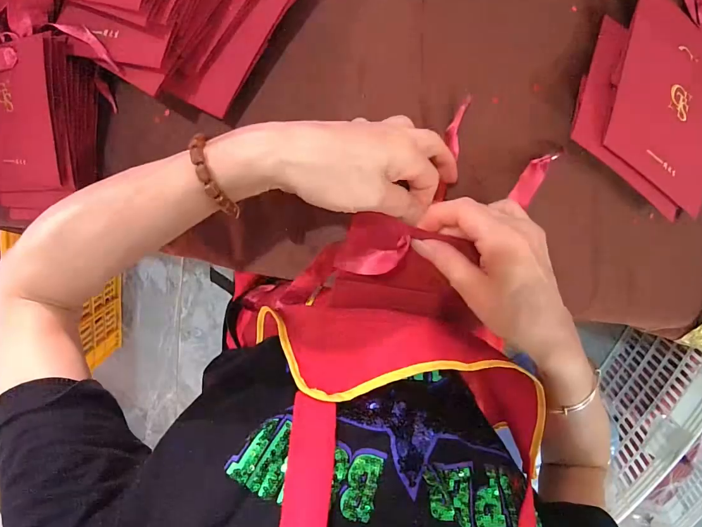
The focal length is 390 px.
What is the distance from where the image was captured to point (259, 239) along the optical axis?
317 millimetres

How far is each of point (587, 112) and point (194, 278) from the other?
0.894 m

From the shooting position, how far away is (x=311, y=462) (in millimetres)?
187

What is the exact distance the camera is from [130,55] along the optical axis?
217 mm

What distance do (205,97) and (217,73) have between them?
0.069 ft

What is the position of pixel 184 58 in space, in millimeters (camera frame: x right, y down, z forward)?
(-117, -151, 235)

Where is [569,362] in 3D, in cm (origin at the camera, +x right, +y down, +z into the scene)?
(14.9, 6.4, 22.8)

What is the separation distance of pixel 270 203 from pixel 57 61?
223 millimetres

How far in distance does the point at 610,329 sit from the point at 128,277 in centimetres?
132.0

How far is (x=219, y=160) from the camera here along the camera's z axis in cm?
18.6

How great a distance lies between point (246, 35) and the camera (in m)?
0.246

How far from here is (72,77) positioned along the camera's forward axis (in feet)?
0.781

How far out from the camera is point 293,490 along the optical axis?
6.87 inches

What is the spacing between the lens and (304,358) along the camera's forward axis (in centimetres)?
24.6

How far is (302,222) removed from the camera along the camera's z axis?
1.016 ft

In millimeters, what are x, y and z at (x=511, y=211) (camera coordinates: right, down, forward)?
(111, -37, 252)
